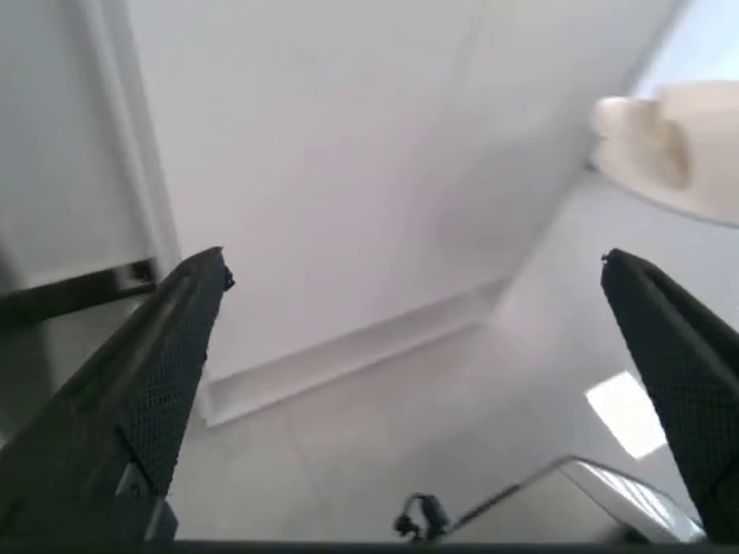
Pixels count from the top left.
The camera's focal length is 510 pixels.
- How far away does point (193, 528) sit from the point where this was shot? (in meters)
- 0.703 m
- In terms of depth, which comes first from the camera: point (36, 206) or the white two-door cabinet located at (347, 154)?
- the white two-door cabinet located at (347, 154)
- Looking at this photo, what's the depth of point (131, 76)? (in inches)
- 13.2 in
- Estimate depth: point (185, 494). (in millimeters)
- 729 mm
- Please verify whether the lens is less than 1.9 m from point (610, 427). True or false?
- true
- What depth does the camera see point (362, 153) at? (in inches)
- 19.3 in
